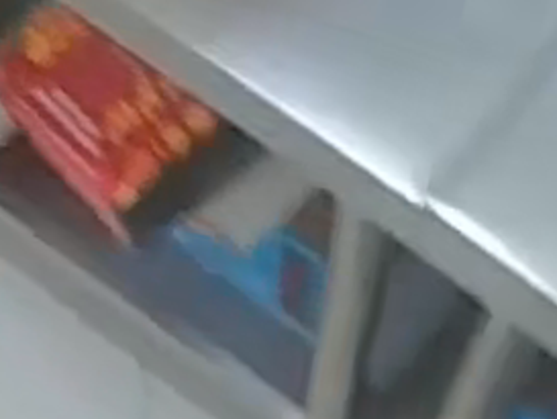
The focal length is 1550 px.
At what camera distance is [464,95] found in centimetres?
107.3

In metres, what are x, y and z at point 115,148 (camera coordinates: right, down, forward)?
(-0.131, -0.049, 1.245)

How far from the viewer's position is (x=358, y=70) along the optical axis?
1.11 meters

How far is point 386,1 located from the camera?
3.606 feet

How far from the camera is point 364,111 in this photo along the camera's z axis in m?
1.11

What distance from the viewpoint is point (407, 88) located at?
109.9 cm

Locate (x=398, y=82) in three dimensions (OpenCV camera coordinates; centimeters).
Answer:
(8.4, -8.8, 110.0)

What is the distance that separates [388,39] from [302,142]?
0.16 meters

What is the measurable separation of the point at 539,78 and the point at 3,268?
2.785 ft

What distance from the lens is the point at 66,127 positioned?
4.139 feet

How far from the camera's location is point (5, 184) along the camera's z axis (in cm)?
170.3

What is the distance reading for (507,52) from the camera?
3.472 feet

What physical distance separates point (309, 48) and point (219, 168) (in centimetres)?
47.4

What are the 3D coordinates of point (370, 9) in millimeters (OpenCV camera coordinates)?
(64, -140, 1107)

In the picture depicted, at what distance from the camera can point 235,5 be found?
114.3 centimetres
